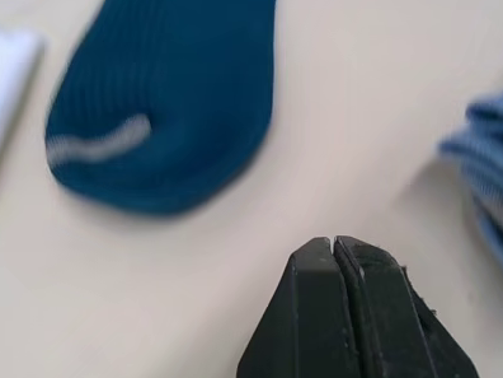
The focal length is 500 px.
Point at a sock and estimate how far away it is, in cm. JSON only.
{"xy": [159, 115], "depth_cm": 17.9}
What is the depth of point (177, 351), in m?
0.141
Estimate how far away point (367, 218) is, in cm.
16.5
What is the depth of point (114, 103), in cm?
18.1
